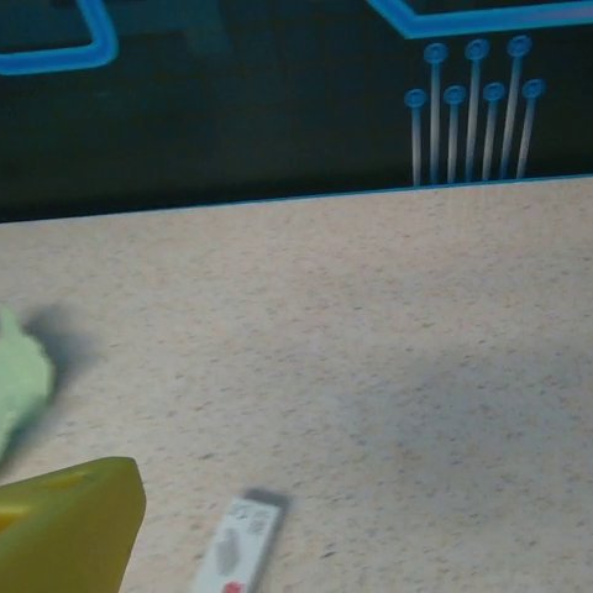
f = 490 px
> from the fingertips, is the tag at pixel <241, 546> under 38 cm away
yes
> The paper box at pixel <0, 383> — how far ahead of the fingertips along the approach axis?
The paper box at pixel <0, 383> is 234 mm ahead.
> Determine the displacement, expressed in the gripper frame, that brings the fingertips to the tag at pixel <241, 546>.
The TCP reaches the tag at pixel <241, 546> after a tool-frame translation of 69 mm to the left, 160 mm down and 105 mm forward.
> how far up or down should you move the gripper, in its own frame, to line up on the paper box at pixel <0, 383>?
The up/down offset of the paper box at pixel <0, 383> from the tool axis, in gripper coordinates, is 148 mm down.
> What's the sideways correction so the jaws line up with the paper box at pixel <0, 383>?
285 mm to the left, roughly.
